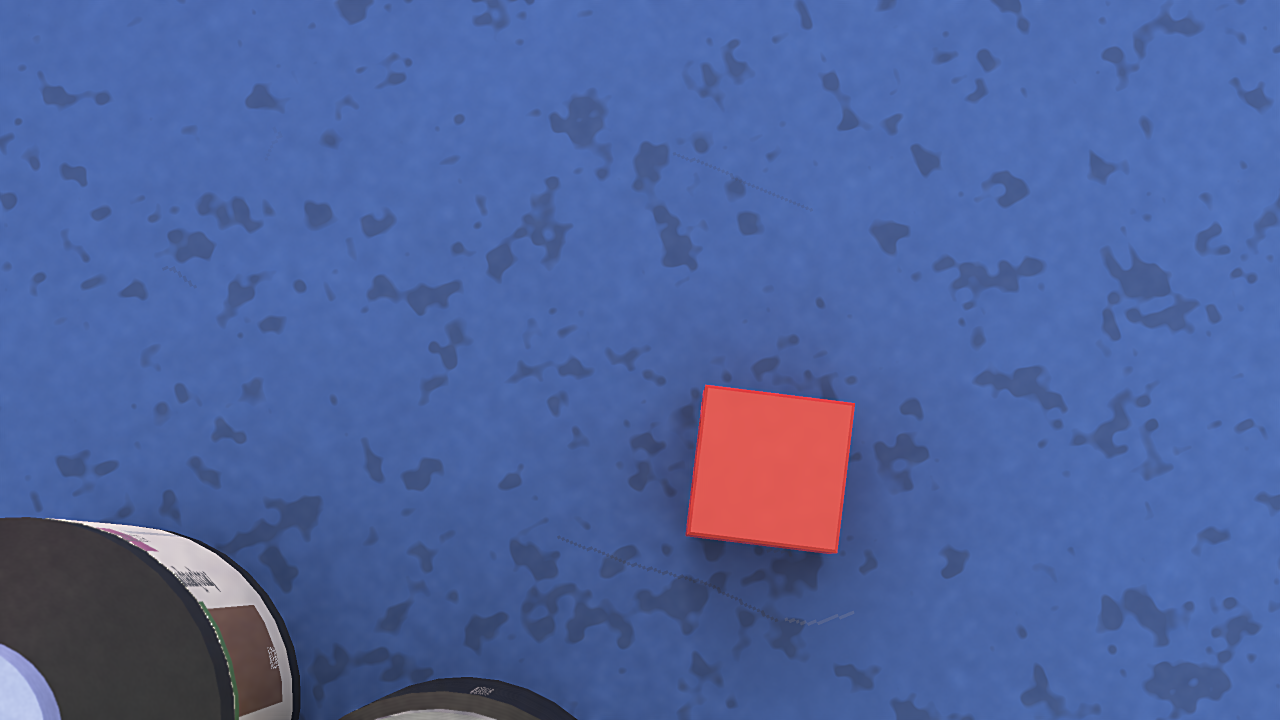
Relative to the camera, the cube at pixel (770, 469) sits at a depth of 59.1 cm.
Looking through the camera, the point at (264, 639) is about 57.7 cm away.
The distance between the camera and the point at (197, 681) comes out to 49.8 cm.
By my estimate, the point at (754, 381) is 62.1 cm from the camera.
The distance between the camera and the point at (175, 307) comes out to 62.2 cm.
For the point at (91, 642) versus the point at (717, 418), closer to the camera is the point at (91, 642).
